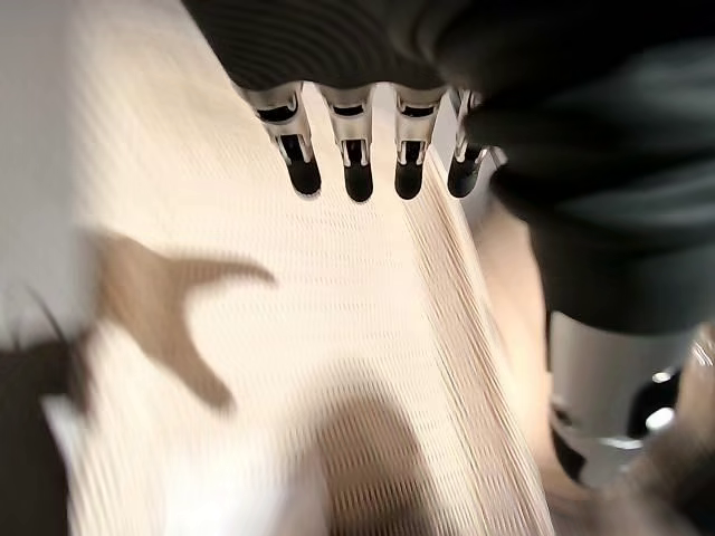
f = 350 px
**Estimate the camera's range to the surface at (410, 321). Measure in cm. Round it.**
approximately 35 centimetres

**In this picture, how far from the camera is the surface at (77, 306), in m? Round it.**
approximately 0.23 metres

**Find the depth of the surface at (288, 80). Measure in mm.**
approximately 88 millimetres

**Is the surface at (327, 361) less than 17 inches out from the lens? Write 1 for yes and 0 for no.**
1

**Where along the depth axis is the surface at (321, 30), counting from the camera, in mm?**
approximately 73 millimetres

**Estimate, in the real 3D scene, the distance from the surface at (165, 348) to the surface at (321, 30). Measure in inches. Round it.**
approximately 9 inches

